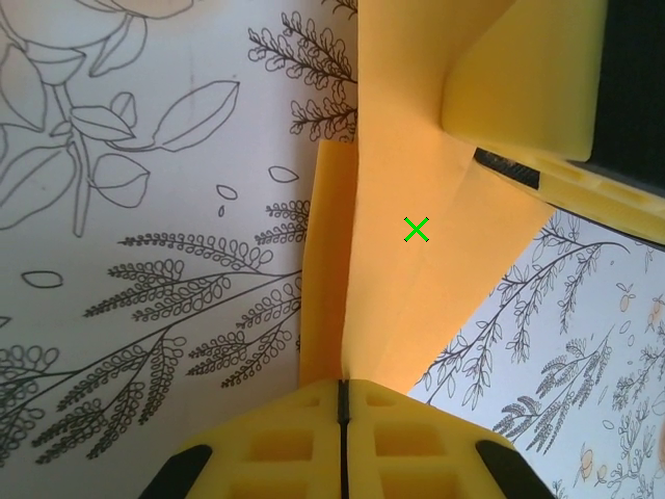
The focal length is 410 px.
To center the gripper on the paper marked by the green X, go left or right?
Right, judging by the image.
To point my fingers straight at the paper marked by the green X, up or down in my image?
Up, in the camera frame.
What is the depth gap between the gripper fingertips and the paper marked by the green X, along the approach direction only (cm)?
Something like 2.6 centimetres.
